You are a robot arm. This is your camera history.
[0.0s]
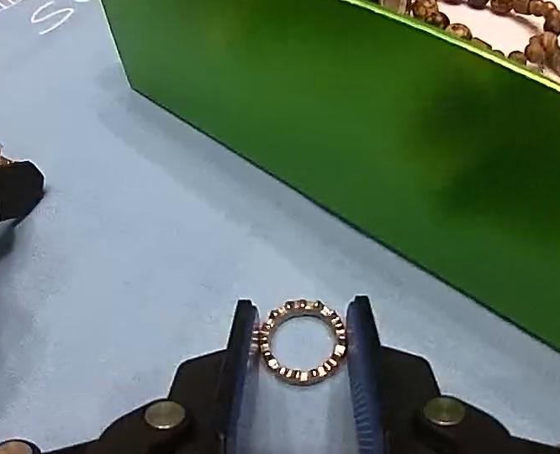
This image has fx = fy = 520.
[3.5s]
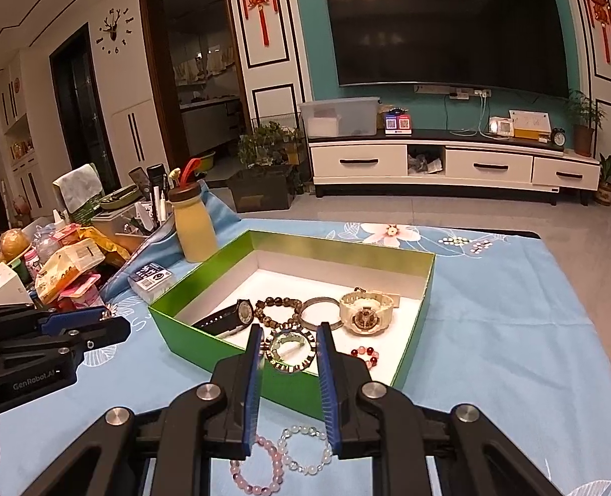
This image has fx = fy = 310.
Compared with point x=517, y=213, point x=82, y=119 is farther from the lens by 1.275 m.
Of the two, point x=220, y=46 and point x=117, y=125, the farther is point x=220, y=46.
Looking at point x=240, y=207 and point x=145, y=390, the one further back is point x=240, y=207.
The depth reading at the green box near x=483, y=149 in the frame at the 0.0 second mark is 0.092 m.
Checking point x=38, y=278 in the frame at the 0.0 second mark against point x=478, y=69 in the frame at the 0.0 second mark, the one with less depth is point x=478, y=69 in the frame at the 0.0 second mark.
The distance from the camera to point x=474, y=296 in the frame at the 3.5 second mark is 0.368 m.
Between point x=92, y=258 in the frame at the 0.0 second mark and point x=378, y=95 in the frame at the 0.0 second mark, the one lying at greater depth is point x=92, y=258 in the frame at the 0.0 second mark.
